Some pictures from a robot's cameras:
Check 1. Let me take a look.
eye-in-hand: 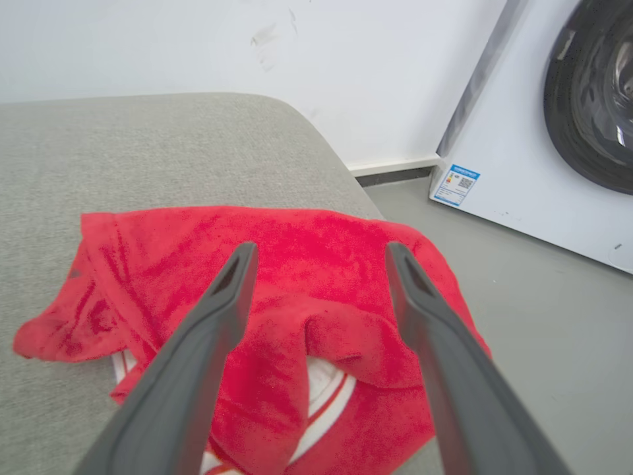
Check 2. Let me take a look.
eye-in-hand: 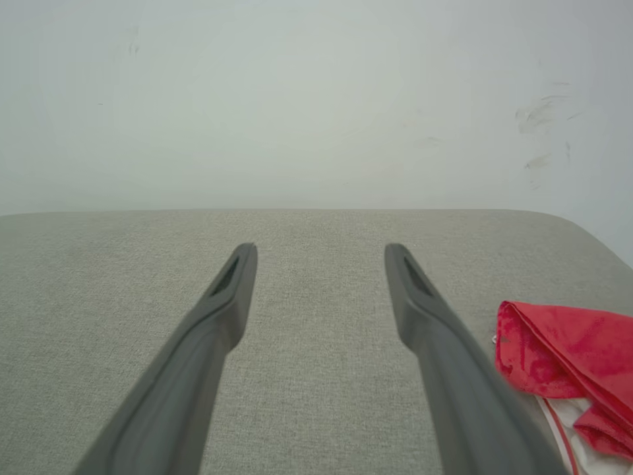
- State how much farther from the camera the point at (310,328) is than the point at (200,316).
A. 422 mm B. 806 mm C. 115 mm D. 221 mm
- D
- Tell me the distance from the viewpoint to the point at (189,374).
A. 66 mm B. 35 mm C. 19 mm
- A
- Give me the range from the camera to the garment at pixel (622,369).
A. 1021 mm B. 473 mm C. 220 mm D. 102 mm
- C
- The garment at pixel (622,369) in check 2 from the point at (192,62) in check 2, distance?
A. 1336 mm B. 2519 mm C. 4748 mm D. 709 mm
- D
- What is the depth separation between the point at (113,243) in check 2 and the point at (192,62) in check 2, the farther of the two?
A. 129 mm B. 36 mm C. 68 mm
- A
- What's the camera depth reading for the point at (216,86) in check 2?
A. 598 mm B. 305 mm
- A
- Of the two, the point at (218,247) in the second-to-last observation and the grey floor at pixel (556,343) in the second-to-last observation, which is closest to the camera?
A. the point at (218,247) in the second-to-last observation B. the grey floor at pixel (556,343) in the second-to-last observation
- A
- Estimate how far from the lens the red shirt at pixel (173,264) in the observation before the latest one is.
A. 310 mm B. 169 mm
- B
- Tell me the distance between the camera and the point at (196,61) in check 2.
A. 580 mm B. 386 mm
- A
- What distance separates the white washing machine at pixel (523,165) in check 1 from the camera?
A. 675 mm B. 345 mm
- A
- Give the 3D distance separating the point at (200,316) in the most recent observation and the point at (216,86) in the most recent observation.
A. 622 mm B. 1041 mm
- A
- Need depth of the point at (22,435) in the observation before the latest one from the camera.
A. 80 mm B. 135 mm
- B
